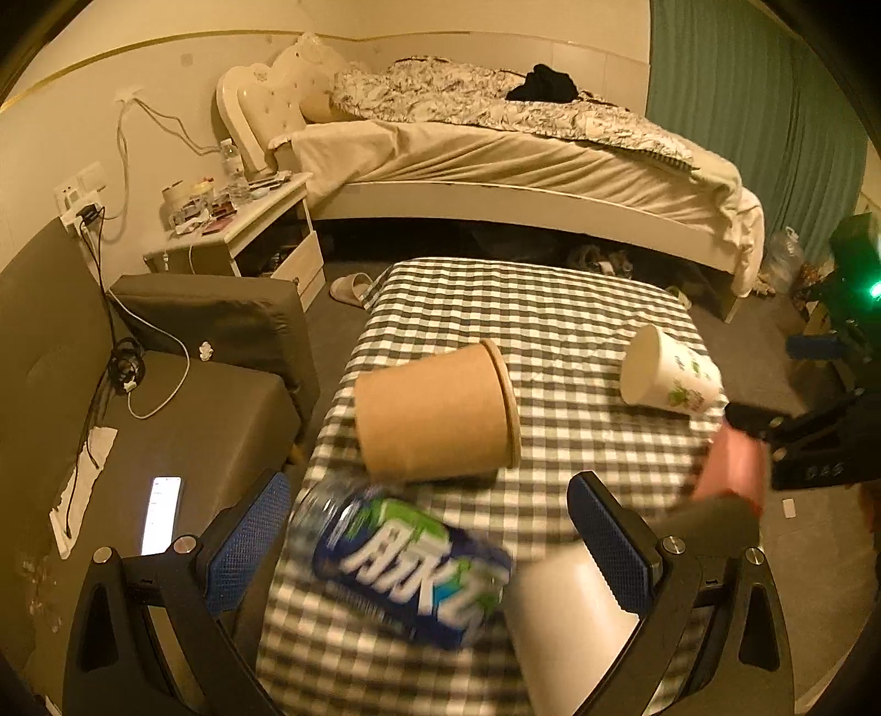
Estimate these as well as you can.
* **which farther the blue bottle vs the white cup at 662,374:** the white cup
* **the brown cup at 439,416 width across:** 8.8 centimetres
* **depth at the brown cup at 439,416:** 18.3 centimetres
